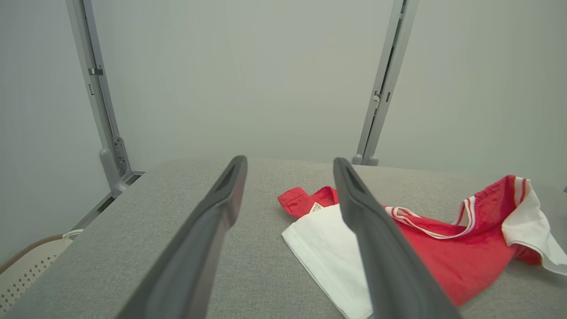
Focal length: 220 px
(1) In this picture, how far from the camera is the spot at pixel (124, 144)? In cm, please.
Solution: about 87.9 cm
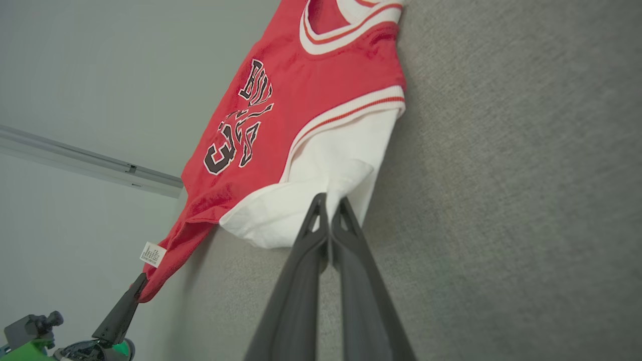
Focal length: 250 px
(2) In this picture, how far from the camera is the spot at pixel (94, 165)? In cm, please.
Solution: about 97.0 cm
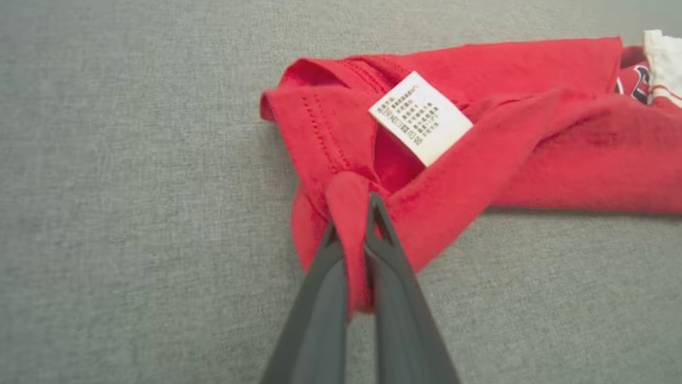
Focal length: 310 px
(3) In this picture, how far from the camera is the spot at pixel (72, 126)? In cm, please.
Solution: about 13.5 cm
